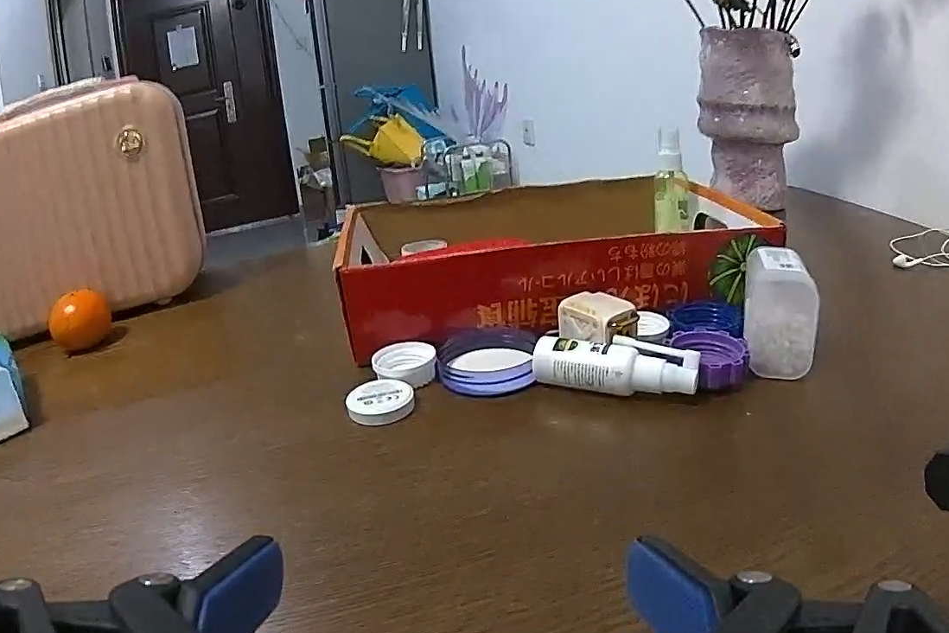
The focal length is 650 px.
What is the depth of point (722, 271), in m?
0.431
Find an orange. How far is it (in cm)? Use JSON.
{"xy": [79, 321], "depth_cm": 51.9}
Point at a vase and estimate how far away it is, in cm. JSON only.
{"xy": [746, 99], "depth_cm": 67.2}
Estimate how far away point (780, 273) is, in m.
0.349
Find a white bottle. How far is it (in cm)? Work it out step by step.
Location: (621, 372)
Edge pixels: (534, 359), (697, 378)
Size in the image = sqrt((697 - 534)^2 + (378 - 359)^2) = 164 px
Real size ≈ 9.5 cm
Distance = focal length * real size / size in the image = 650 * 9.5 / 164 = 37.7 cm
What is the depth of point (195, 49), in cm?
399.4
